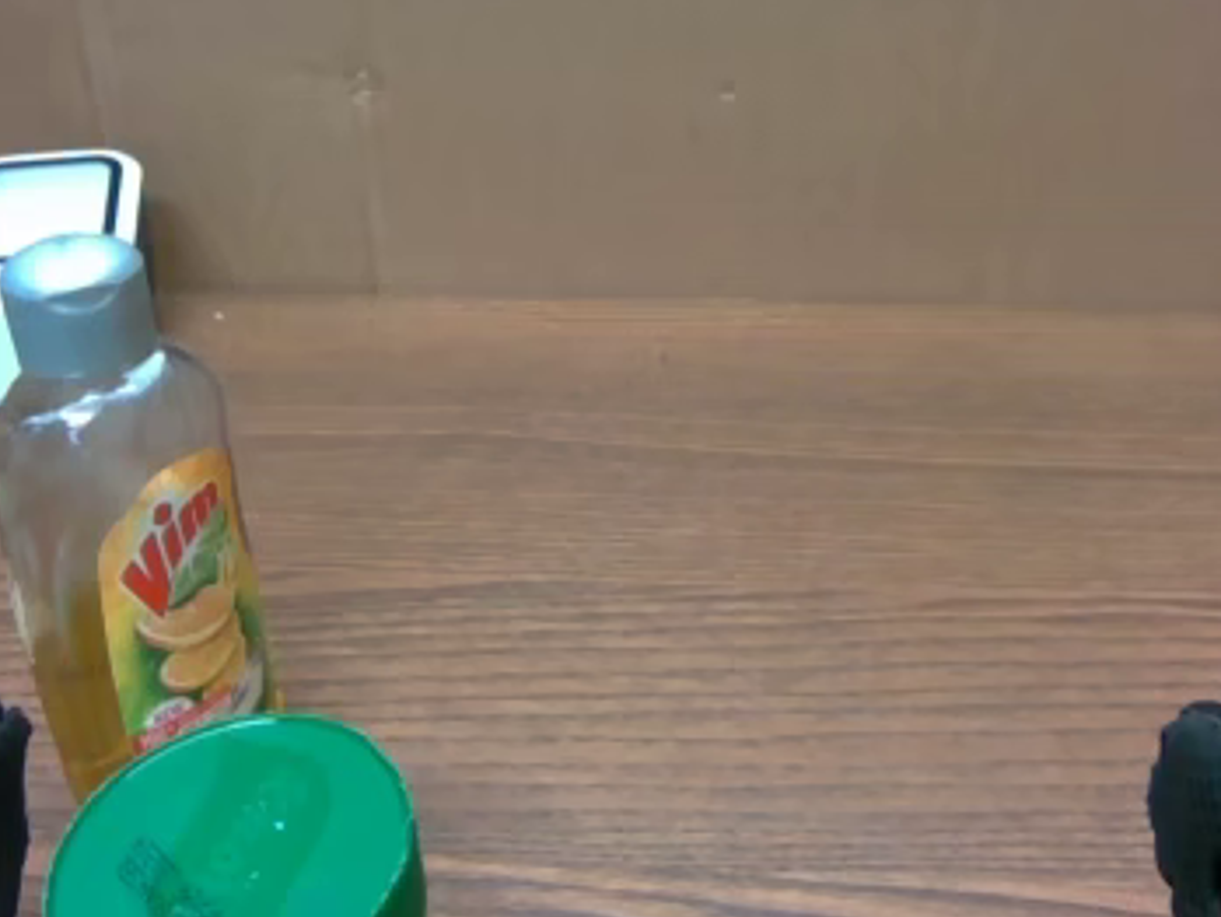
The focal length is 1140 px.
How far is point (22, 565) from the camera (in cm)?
26.9
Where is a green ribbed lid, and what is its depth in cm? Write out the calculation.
Location: (239, 855)
Endpoints: (64, 843), (418, 843)
Span in the image = 418 - 64 = 354 px
Physical span ~ 6.5 cm
Depth = focal length * physical span / span in the image = 1140 * 6.5 / 354 = 20.9 cm
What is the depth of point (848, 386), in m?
0.54
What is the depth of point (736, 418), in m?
0.52
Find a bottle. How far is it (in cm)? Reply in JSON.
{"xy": [113, 463], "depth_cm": 26.2}
